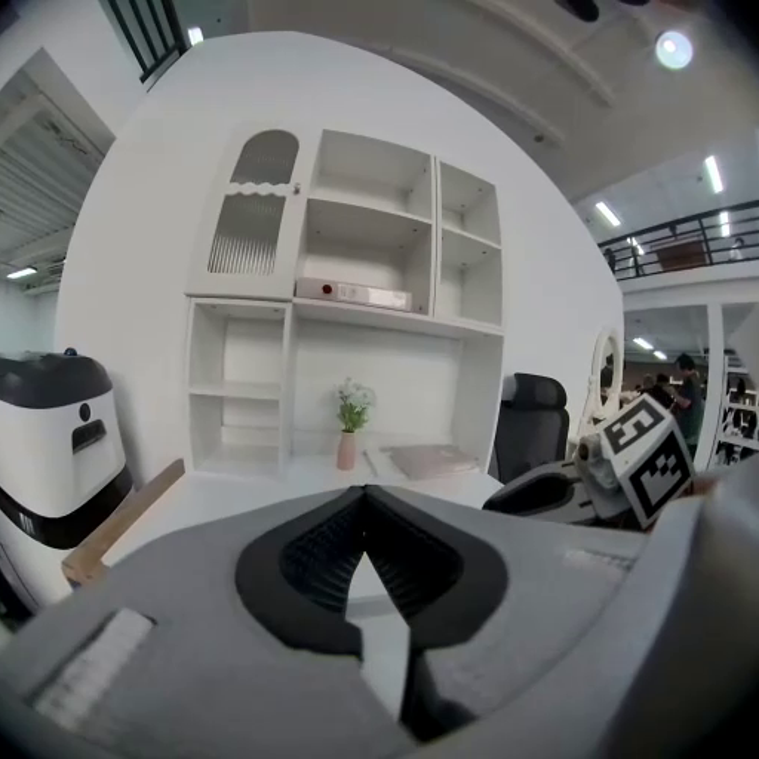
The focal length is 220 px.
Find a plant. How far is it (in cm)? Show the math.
Position in the image: (356, 396)
Endpoints: (354, 382), (359, 429)
Apparent span = √((359 - 354)² + (429 - 382)²) = 47 px
True span ≈ 15.8 cm
Distance = focal length × true span / apparent span = 220 × 15.8 / 47 = 74.0 cm
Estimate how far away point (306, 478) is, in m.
0.643
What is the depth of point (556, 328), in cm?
112.7
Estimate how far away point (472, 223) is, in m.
0.863
